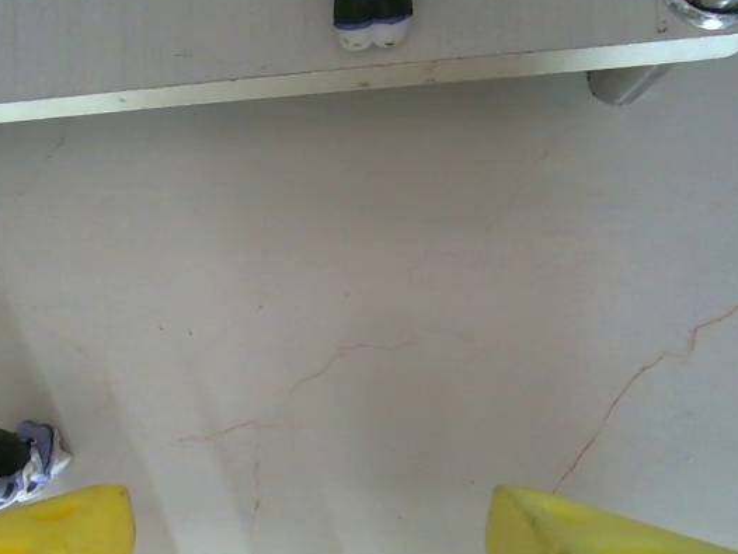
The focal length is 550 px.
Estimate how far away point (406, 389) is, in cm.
23.1
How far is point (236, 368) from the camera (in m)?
0.24
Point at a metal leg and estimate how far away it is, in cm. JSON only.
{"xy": [709, 4], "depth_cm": 15.6}
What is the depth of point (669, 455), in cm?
21.6
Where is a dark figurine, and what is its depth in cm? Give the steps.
Position in the image: (372, 9)
Edge pixels: (334, 15), (411, 15)
Span in the image = 411 - 334 = 77 px
True span: about 2.2 cm
Distance from the camera = focal length * true span / span in the image = 550 * 2.2 / 77 = 15.7 cm
